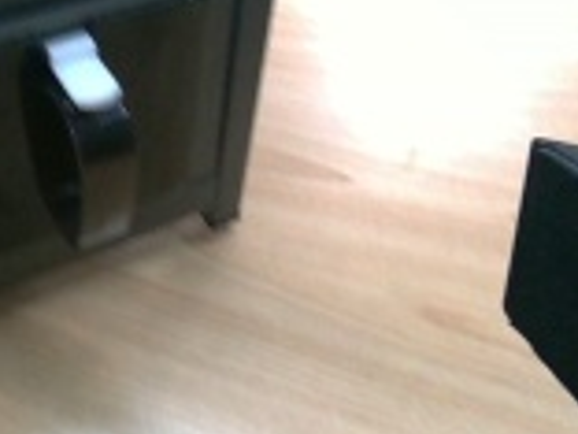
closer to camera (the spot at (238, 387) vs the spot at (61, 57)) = spot at (61, 57)
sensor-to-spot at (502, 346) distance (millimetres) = 277
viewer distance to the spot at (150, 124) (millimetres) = 215
